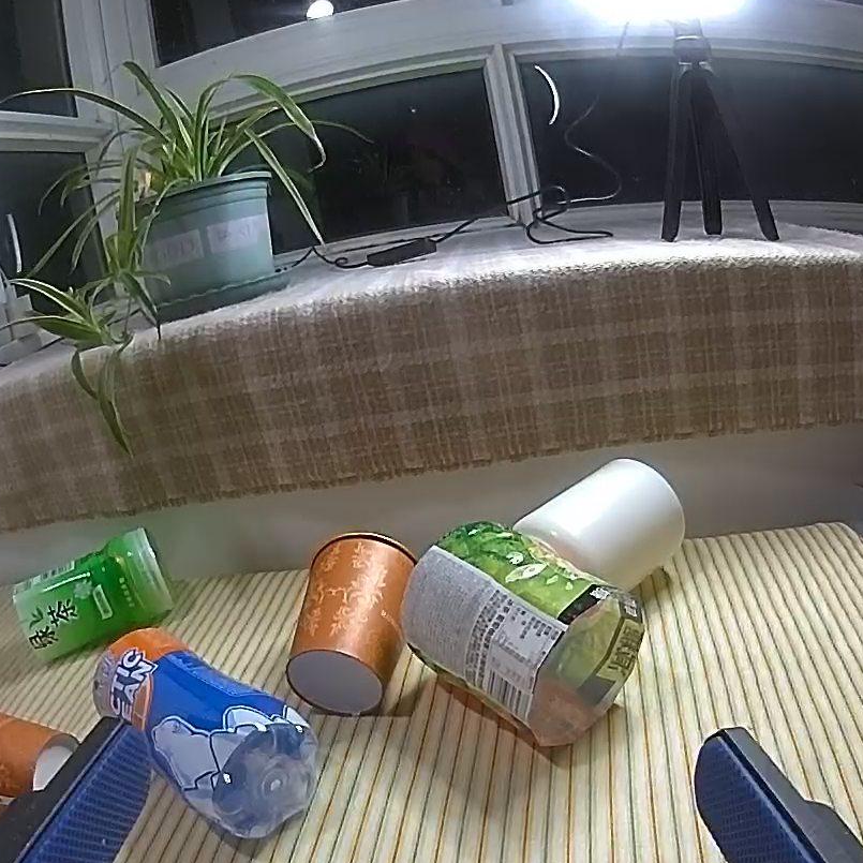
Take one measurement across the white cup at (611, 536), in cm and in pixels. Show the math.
True size ≈ 6.9 cm
Endpoints: (577, 483), (640, 581)
Size in the image = √((640 − 577)² + (581 − 483)²) = 117 px
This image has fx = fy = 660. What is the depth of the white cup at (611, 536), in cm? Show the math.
Depth = focal length × true size ÷ size in the image = 660 × 6.9 ÷ 117 = 38.9 cm
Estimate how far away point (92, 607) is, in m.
0.427
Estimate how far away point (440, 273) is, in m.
0.417
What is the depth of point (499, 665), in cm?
28.2
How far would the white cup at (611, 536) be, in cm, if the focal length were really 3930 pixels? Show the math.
Depth = focal length × true size ÷ size in the image = 3930 × 6.9 ÷ 117 = 231.8 cm
